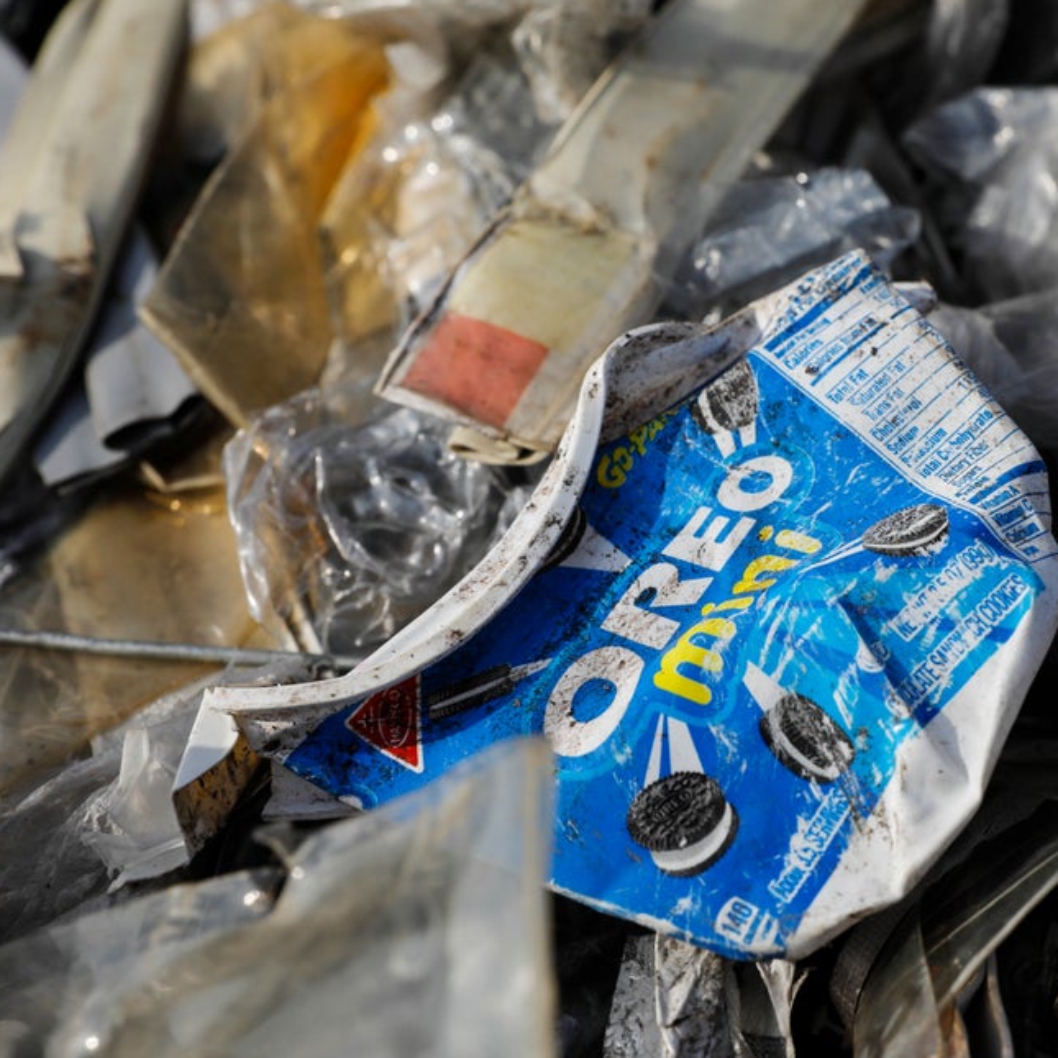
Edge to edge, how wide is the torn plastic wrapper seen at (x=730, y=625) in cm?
11.1
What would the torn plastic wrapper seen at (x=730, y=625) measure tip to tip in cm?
16.6
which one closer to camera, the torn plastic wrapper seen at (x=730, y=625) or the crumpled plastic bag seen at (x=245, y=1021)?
crumpled plastic bag
